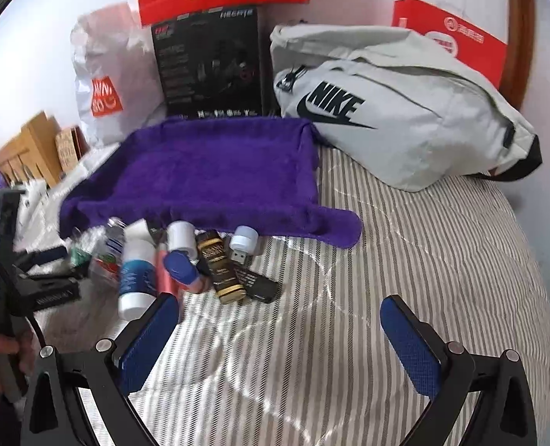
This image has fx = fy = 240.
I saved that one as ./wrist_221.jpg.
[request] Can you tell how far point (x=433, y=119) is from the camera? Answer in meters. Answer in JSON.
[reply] {"estimate_m": 0.198}
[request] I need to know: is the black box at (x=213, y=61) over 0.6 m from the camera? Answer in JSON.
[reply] {"estimate": false}
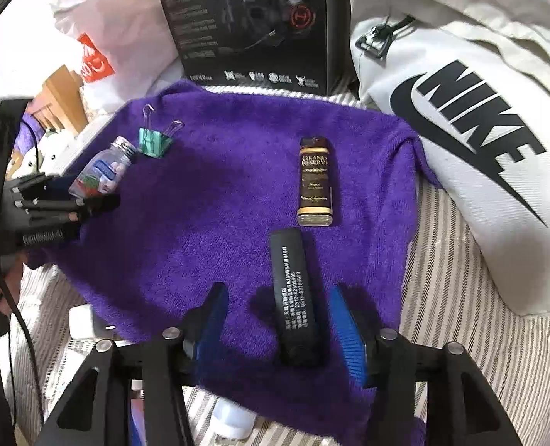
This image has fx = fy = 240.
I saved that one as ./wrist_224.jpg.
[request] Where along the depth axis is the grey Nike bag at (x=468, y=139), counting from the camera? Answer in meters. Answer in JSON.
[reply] {"estimate_m": 0.104}
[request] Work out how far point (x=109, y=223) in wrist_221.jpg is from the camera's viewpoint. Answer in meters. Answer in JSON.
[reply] {"estimate_m": 0.229}
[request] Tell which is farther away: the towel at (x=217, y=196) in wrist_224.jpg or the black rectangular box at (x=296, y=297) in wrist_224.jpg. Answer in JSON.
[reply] {"estimate": "towel"}
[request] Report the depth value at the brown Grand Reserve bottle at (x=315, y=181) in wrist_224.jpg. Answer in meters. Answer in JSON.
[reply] {"estimate_m": 0.162}
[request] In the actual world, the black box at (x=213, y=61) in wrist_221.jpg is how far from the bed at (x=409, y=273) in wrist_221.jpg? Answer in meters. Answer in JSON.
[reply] {"estimate_m": 0.447}
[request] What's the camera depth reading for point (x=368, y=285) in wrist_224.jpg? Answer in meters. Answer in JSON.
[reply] {"estimate_m": 0.116}
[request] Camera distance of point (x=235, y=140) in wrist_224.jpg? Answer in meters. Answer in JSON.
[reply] {"estimate_m": 0.209}
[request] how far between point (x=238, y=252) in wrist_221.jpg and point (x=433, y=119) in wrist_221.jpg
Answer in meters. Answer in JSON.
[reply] {"estimate_m": 0.251}
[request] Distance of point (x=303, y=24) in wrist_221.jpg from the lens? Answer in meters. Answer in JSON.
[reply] {"estimate_m": 0.289}
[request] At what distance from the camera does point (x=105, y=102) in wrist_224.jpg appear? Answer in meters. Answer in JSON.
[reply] {"estimate_m": 0.286}
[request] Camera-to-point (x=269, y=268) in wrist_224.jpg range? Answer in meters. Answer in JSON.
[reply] {"estimate_m": 0.146}
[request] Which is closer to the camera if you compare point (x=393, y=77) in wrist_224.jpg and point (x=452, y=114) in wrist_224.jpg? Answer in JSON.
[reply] {"estimate": "point (x=452, y=114) in wrist_224.jpg"}
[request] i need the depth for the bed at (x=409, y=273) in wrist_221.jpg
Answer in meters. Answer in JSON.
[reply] {"estimate_m": 0.203}
